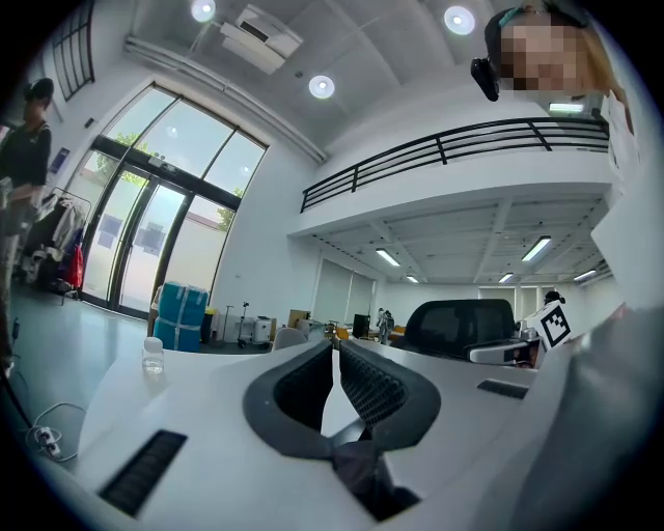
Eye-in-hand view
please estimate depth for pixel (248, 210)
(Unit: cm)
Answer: Pixel (248, 210) has a depth from the camera of 275.1 centimetres.
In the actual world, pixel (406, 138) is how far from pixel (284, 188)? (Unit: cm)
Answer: The estimated distance from pixel (284, 188) to pixel (406, 138) is 267.8 centimetres.
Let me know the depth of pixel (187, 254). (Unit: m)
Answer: Relative to the camera, pixel (187, 254) sits at a depth of 2.101 metres.
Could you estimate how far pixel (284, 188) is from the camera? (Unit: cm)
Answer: The distance between the lens and pixel (284, 188) is 329.6 centimetres.
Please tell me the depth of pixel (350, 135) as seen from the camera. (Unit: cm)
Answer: In this image, the depth of pixel (350, 135) is roughly 306.9 centimetres.
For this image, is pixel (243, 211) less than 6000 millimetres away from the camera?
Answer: yes
